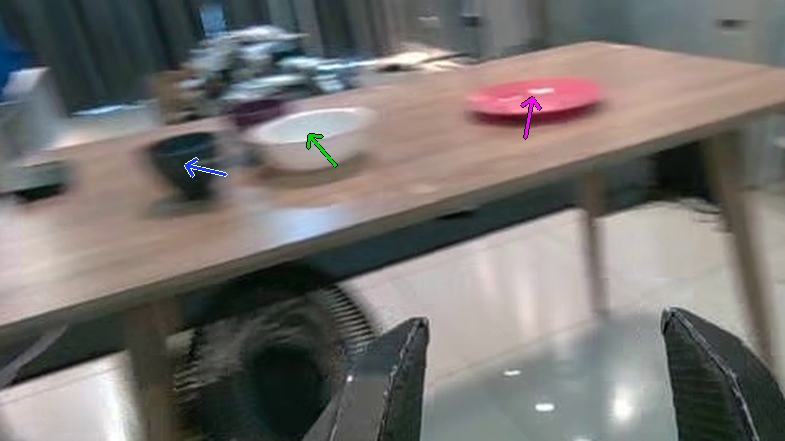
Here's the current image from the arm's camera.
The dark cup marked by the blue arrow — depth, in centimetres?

About 72.4cm

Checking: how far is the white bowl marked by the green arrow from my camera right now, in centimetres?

About 84.5cm

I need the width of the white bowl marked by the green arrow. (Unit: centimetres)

About 14.3cm

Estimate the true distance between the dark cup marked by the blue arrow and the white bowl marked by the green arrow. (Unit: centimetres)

About 16.8cm

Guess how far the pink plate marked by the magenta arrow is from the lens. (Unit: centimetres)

About 97.4cm

